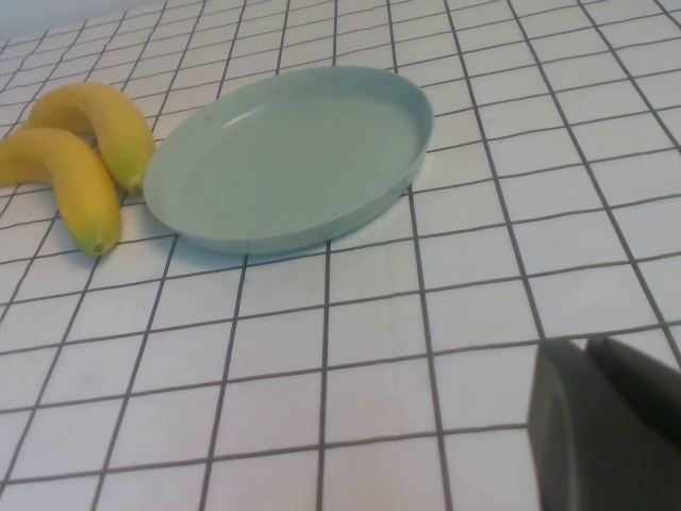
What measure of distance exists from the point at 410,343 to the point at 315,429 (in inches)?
2.39

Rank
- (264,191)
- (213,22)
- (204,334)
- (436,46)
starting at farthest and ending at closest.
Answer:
(213,22) → (436,46) → (264,191) → (204,334)

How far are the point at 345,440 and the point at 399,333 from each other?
0.062 metres

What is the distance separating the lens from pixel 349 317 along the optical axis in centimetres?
32.5

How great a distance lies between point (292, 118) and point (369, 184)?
4.51 inches

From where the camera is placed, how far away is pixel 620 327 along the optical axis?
0.927 feet

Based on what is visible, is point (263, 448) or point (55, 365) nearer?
point (263, 448)

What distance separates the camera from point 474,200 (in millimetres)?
375

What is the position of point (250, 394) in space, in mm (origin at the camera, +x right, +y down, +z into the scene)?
(-41, 59, 302)

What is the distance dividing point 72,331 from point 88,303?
2.1cm

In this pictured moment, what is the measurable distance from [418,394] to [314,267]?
0.353 ft

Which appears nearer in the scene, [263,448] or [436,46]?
[263,448]

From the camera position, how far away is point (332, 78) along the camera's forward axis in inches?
19.34

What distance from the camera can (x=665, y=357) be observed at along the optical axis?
0.266 meters

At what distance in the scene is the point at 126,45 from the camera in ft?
2.346

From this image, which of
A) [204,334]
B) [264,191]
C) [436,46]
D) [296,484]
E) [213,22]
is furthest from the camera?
[213,22]

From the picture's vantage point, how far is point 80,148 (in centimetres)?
42.8

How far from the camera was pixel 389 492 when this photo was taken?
0.248 m

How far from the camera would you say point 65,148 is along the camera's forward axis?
1.398 feet

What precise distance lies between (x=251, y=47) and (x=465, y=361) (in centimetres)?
44.8

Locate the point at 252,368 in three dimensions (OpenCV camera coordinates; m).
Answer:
(-0.042, 0.048, 0.314)

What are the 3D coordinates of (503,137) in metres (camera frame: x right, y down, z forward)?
(0.107, -0.085, 0.419)

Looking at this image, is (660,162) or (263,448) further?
(660,162)
